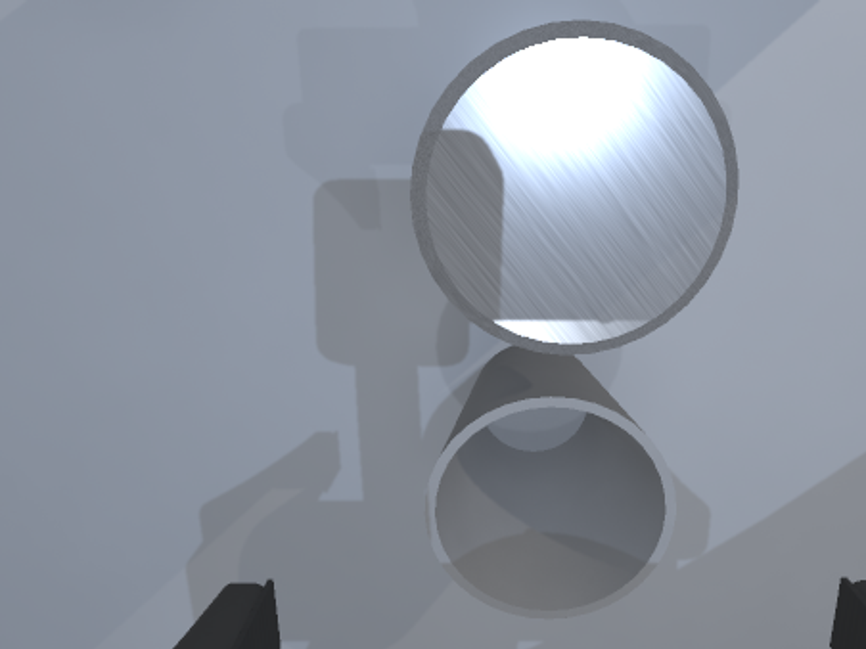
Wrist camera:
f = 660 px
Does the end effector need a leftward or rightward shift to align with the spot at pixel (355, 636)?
left
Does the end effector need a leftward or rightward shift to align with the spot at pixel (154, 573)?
left
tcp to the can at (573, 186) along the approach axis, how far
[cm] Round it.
6
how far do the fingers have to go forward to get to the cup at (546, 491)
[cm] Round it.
14
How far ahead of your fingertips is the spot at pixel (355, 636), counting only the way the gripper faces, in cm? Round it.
17
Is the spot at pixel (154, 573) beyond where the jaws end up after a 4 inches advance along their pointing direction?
Yes
